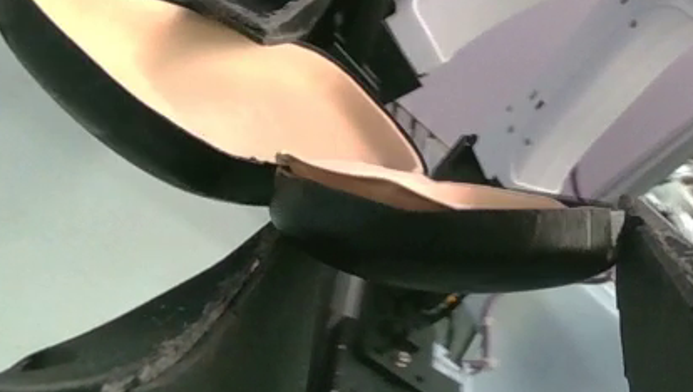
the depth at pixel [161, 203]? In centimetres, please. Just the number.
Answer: 49.5
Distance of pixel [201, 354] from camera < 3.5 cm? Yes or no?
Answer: no
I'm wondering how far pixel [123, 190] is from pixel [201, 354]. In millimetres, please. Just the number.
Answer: 419
